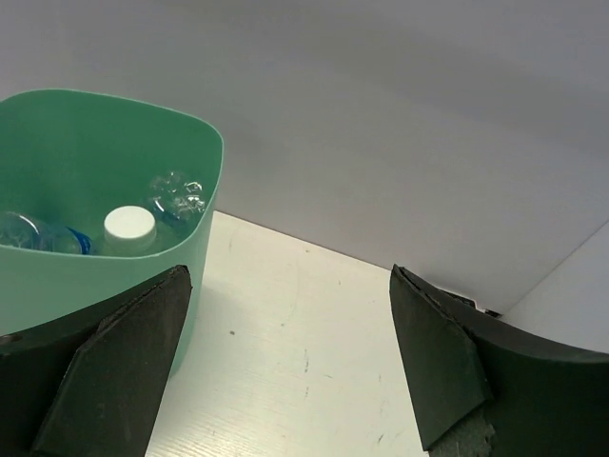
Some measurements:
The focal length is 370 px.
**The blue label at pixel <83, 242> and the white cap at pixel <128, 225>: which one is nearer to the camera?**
white cap

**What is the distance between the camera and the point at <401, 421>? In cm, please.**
48.7

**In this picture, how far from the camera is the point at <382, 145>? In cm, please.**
52.5

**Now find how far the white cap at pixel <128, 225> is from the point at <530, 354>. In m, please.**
0.306

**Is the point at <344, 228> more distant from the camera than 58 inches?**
No

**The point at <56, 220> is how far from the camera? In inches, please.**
16.7

